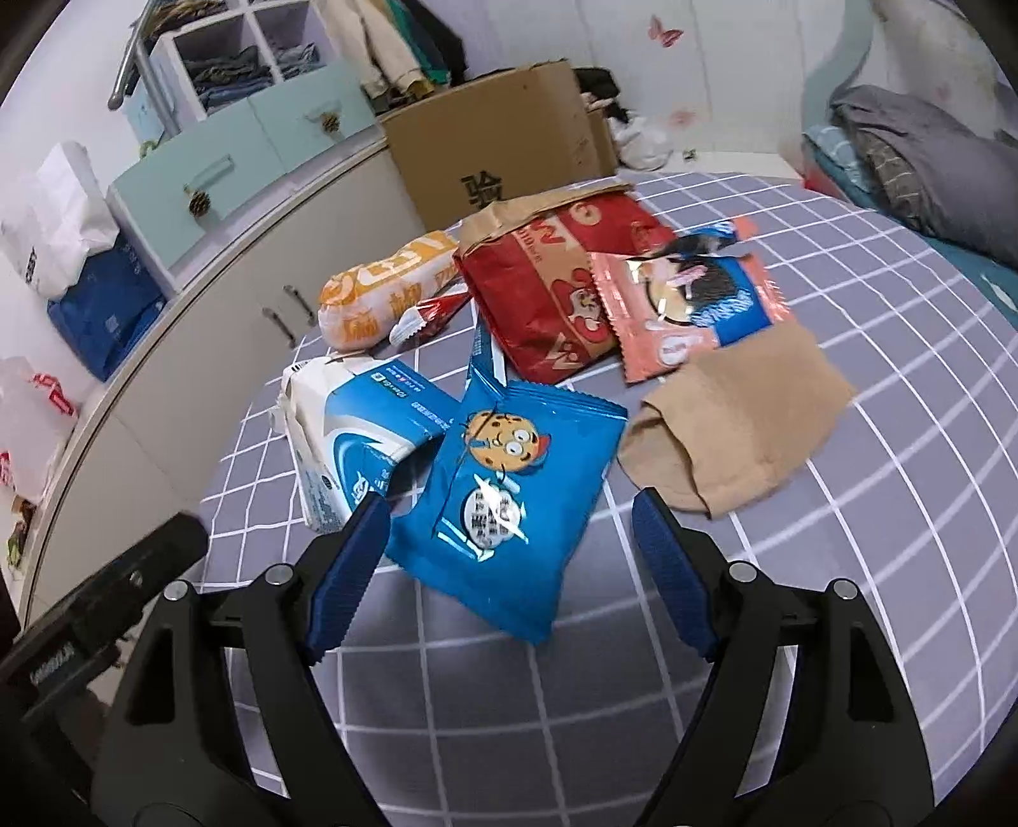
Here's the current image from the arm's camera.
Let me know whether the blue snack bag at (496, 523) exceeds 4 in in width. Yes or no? No.
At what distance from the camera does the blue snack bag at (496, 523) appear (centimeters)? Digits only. 12
